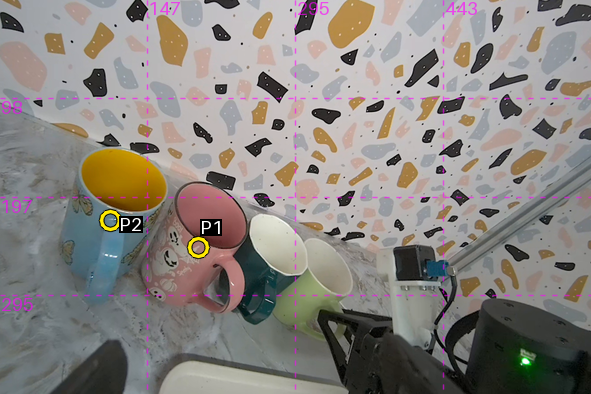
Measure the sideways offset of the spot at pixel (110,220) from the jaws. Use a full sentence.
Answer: The TCP must translate sideways to align with the spot at pixel (110,220), by 4.9 inches to the left.
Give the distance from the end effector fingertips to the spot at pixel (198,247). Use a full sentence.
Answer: The separation between the fingertips and the spot at pixel (198,247) measures 8.1 inches.
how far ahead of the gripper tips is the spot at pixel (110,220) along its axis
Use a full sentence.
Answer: Counting only the direction the gripper points, the spot at pixel (110,220) is ahead of the jaw tips by 6.5 inches.
